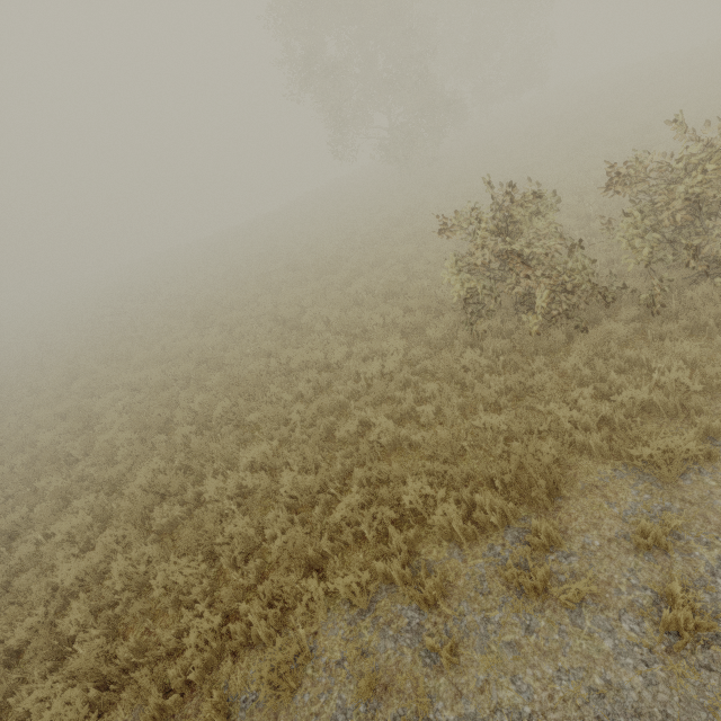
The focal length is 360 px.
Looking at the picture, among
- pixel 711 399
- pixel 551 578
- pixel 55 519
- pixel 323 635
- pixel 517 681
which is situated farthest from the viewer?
pixel 55 519

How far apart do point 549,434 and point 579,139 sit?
61.0 ft

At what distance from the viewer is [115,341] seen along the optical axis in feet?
54.7

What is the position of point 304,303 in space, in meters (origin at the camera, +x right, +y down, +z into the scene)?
(-1.93, -1.97, 12.49)

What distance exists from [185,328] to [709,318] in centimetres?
1655

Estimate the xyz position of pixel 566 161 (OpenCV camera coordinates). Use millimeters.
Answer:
(8764, -8476, 15367)

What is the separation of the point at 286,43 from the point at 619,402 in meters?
28.6

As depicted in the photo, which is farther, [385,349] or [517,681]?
[385,349]

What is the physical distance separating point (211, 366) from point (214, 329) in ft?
10.7

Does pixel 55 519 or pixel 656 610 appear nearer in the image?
pixel 656 610

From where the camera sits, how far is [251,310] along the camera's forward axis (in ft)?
49.6

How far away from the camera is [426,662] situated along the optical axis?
12.1ft

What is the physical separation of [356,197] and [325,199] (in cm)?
580

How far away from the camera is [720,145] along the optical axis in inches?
216

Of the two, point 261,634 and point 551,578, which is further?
point 261,634

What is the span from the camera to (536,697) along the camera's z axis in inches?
127

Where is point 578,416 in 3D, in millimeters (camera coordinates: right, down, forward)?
(3182, 814, 5262)

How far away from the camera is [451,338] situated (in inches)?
318

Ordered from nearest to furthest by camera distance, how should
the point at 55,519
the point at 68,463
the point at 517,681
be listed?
the point at 517,681 → the point at 55,519 → the point at 68,463

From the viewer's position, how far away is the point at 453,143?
33.2 m

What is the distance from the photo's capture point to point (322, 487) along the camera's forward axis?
233 inches

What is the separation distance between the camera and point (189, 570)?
17.0ft

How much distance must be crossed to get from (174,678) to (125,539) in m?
3.14
